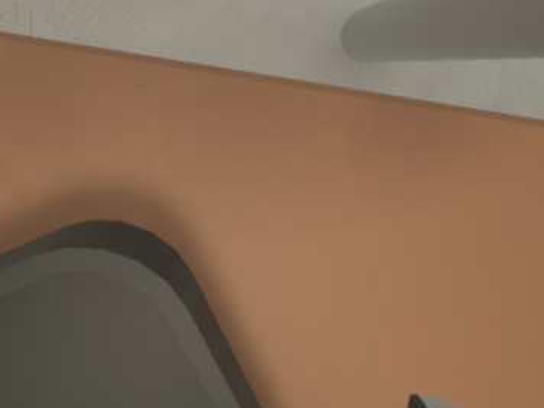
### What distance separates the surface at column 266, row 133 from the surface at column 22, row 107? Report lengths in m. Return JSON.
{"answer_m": 0.072}

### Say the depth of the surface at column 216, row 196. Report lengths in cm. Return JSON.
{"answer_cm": 14.7}

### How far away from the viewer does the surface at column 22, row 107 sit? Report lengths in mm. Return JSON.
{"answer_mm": 134}

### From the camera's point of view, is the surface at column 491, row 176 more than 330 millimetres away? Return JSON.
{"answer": false}

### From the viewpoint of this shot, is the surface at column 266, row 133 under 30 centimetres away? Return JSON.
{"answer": true}

